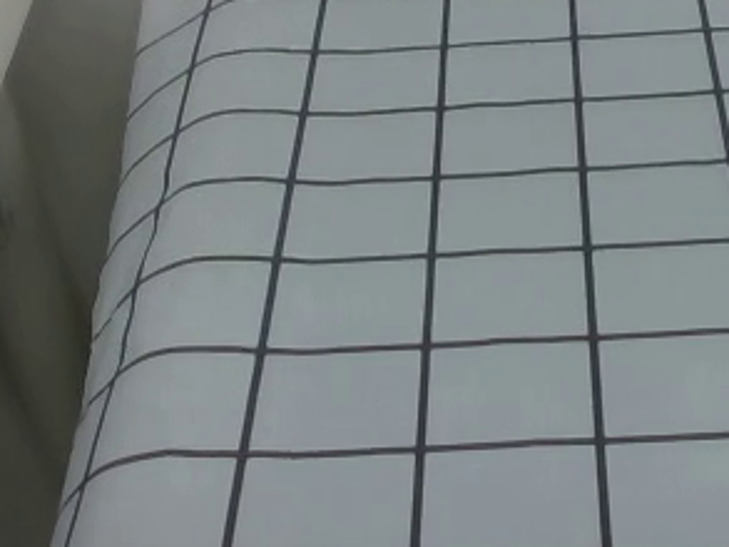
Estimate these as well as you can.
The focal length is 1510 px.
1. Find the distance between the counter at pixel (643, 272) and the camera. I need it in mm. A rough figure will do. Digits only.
487
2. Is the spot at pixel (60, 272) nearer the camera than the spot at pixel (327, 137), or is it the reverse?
spot at pixel (327, 137)
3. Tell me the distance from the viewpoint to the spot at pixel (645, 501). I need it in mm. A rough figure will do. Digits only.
414
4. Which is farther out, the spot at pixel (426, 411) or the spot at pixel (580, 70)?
spot at pixel (580, 70)
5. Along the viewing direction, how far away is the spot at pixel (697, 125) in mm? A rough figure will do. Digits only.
543
